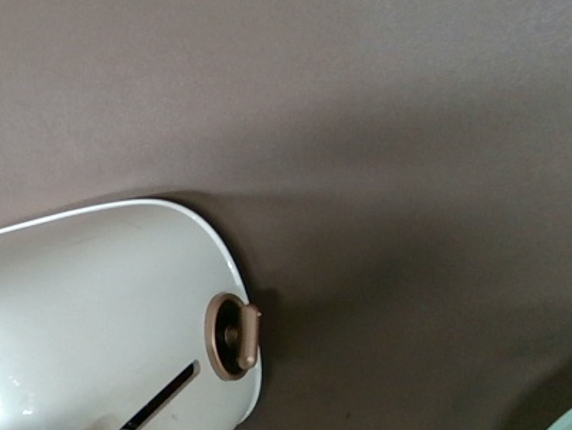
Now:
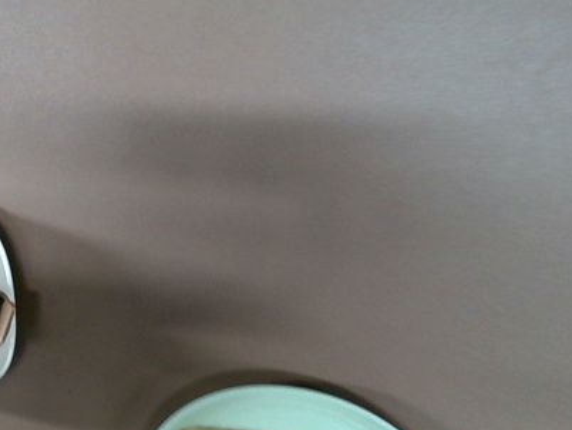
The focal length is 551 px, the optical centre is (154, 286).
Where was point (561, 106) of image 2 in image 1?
out of view
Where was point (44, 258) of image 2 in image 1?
[276, 240]
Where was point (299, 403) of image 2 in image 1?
out of view
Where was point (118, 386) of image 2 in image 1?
[426, 395]
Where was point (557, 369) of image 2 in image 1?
out of view
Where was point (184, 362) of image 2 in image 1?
[537, 336]
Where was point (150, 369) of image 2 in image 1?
[476, 360]
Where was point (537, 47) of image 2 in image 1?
out of view
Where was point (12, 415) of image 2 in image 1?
out of view
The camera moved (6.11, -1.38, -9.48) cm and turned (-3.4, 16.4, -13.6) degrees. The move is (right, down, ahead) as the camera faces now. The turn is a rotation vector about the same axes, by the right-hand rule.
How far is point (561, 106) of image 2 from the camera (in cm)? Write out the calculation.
Same point in image 1: out of view, so can't triangulate
Depth ≈ 24.5 cm
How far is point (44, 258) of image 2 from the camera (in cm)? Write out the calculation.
Same point in image 1: (276, 240)
Lens distortion: small
With the camera's turn undone = (276, 240) rotated by (3.4, -16.4, 13.6) degrees = (129, 219)
Parallax in x = 129 − 44 = 85 px
Pixels from centre = 129 − 154 = -25 px
Depth = (focal length × move right − pixels from centre × move ahead) ÷ parallax = (551 × 6.11 − (-25) × (-9.48)) ÷ 85 = (3366.61 − 237) ÷ 85 = 3129.61 ÷ 85 = 36.8 cm
